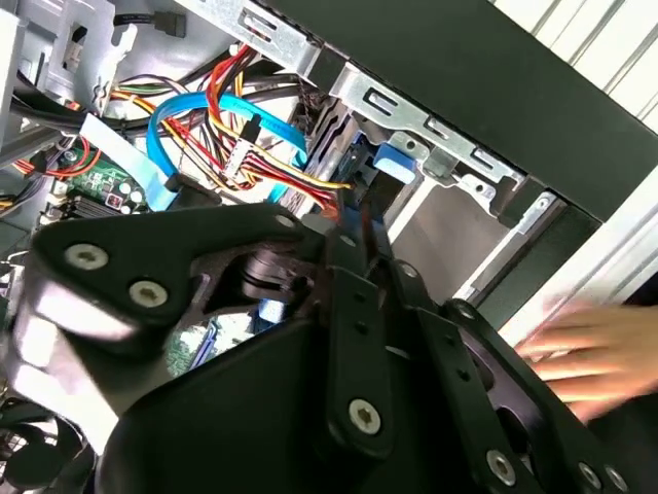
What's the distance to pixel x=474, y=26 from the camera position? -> 0.127 meters
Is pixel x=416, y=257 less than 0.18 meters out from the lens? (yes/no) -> No
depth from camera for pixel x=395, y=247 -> 0.321 meters
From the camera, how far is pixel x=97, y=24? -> 0.218 meters
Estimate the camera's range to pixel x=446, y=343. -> 0.093 meters
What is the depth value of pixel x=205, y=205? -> 0.117 meters
